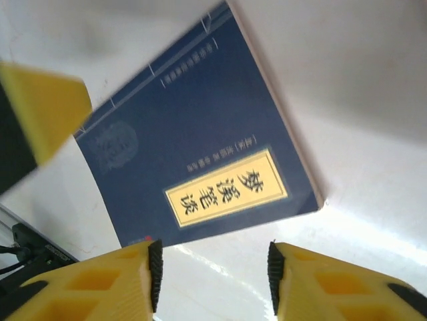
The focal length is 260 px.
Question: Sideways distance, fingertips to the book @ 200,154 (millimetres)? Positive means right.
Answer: -11

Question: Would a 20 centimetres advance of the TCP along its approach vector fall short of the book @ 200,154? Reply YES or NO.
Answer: NO

